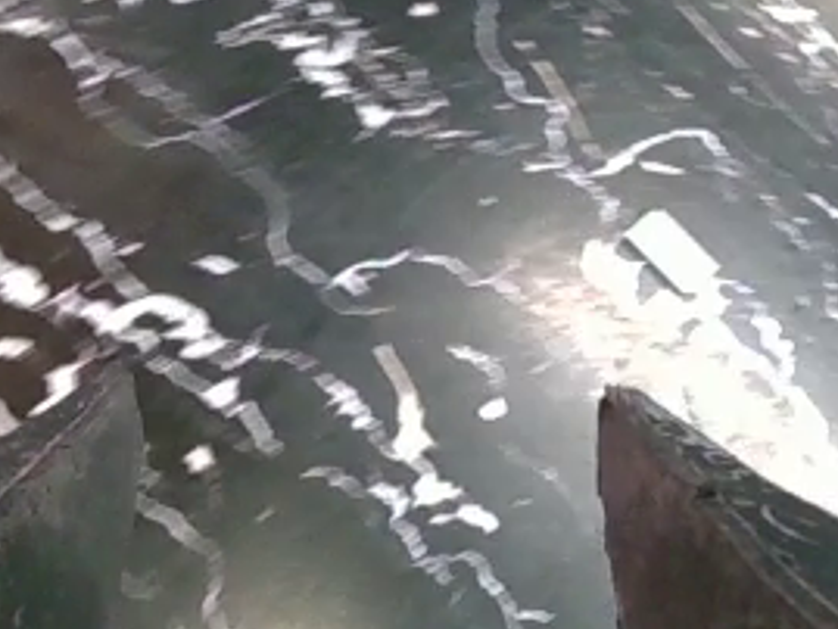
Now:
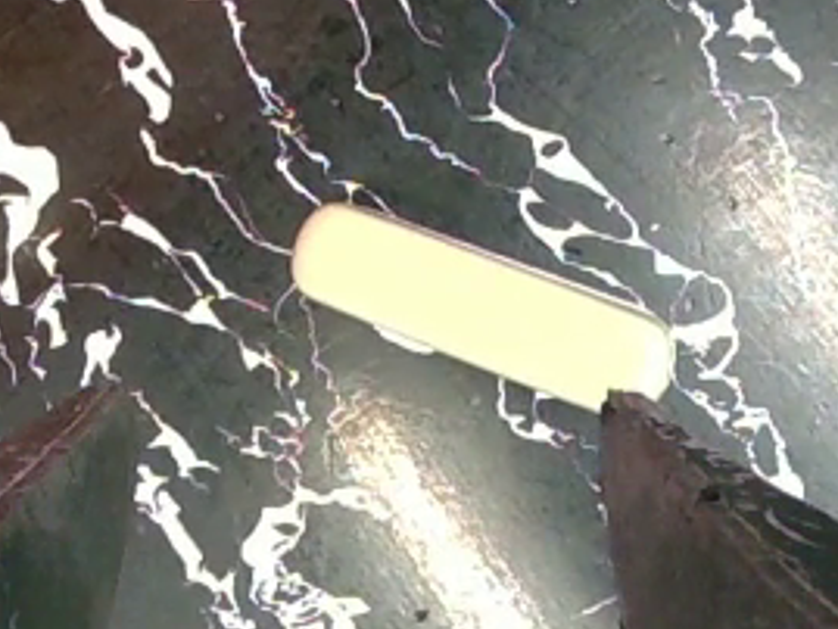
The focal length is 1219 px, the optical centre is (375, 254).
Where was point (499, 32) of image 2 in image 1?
[206, 564]
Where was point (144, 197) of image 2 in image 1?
out of view
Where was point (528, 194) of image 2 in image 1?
out of view
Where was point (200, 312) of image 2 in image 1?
out of view
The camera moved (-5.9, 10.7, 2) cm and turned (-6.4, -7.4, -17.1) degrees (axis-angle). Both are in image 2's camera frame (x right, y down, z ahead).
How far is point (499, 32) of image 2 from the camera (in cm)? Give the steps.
Same point in image 1: (206, 564)
Lens distortion: small
Corrected for the turn = (206, 564) rotated by (6.4, 7.4, 17.1) degrees = (303, 383)
Disparity in y = 383 - 32 = 351 px
Pixels from centre = 383 - 254 = 129 px
Depth = (focal length * move down - pixels from centre * move ahead) / disparity = (1219 * 10.7 - 129 * 2) / 351 = (13043.3 - 258) / 351 = 12785.3 / 351 = 36.4 cm
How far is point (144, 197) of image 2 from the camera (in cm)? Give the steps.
Same point in image 1: out of view, so can't triangulate
Depth by eye ≈ 37.5 cm
